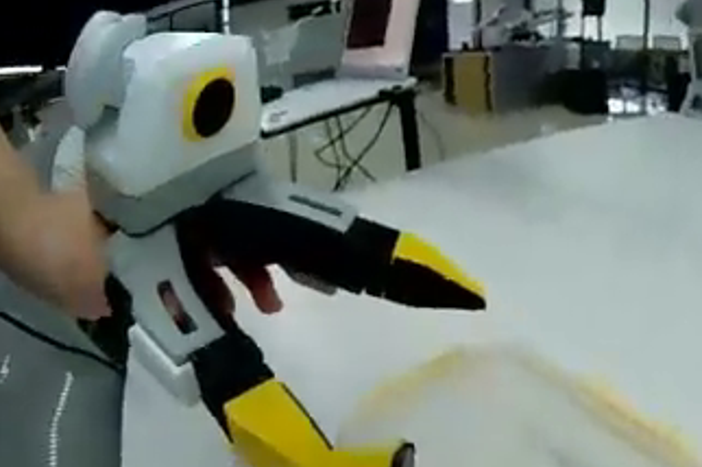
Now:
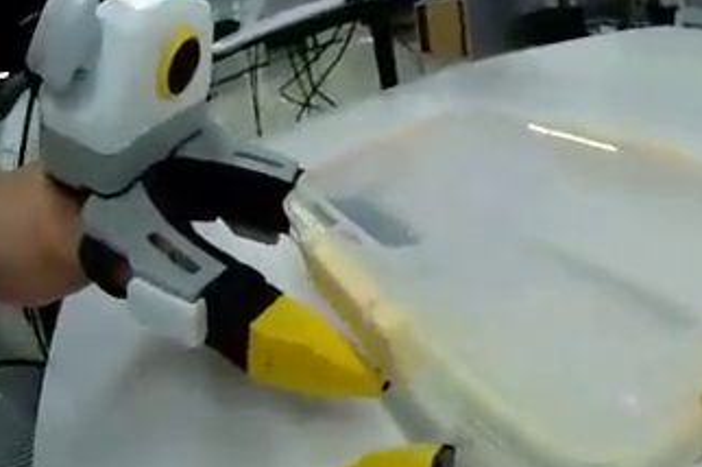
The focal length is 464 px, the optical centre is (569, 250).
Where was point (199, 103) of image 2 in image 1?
moved
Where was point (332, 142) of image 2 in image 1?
hidden
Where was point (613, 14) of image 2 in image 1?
[634, 75]
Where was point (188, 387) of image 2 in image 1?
hidden
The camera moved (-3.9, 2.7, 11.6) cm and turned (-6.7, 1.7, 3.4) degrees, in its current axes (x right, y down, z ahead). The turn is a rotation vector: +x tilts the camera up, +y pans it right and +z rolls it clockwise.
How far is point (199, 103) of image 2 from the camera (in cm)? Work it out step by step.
Match in image 1: it moved, so can't triangulate
Estimated depth ~ 14.8 cm
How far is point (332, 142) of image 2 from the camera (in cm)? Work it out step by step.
Match in image 1: hidden, so can't triangulate
Estimated depth ~ 42.6 cm
